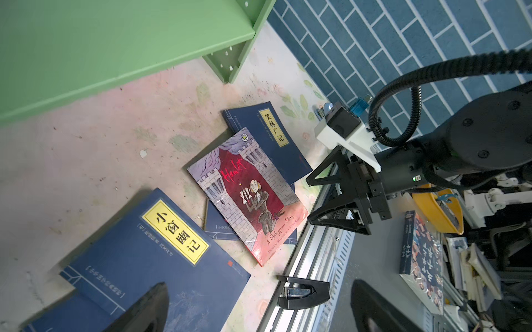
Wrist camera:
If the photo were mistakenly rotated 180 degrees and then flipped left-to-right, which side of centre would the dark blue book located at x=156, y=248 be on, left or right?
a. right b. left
b.

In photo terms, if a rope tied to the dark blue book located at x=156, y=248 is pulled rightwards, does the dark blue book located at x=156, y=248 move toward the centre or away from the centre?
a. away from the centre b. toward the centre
b.

